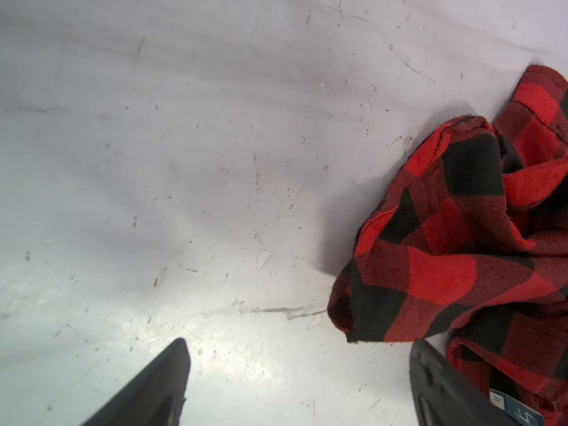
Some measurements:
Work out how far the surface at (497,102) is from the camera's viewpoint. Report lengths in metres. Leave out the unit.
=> 0.192
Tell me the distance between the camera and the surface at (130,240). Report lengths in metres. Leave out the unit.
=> 0.122
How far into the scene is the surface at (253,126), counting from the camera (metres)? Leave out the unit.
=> 0.132
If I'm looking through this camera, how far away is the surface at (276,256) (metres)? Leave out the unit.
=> 0.147
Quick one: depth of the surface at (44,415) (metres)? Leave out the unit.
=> 0.122
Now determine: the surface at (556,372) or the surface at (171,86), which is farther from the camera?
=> surface at (556,372)
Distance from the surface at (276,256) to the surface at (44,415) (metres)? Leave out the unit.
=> 0.120
